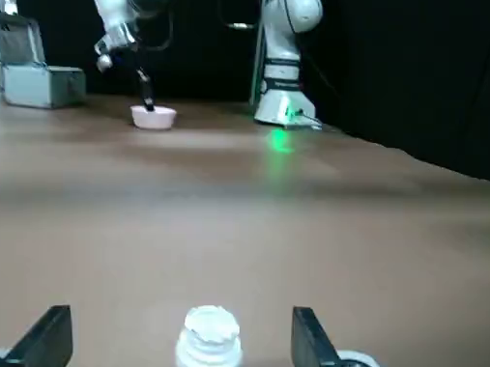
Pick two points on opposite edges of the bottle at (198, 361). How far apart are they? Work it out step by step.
Actual size ≈ 3.4 cm
Edges: (175, 359), (241, 365)
Apparent size = √((241 − 175)² + (365 − 359)²) = 66 px
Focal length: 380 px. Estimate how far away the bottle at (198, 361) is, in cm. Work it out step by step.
Depth = focal length × actual size ÷ apparent size = 380 × 3.4 ÷ 66 = 19.6 cm
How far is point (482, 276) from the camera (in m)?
0.37
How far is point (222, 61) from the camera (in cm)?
179.4
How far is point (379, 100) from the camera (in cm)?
104.7
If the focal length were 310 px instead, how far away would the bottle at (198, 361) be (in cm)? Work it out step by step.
Depth = focal length × actual size ÷ apparent size = 310 × 3.4 ÷ 66 = 16.0 cm
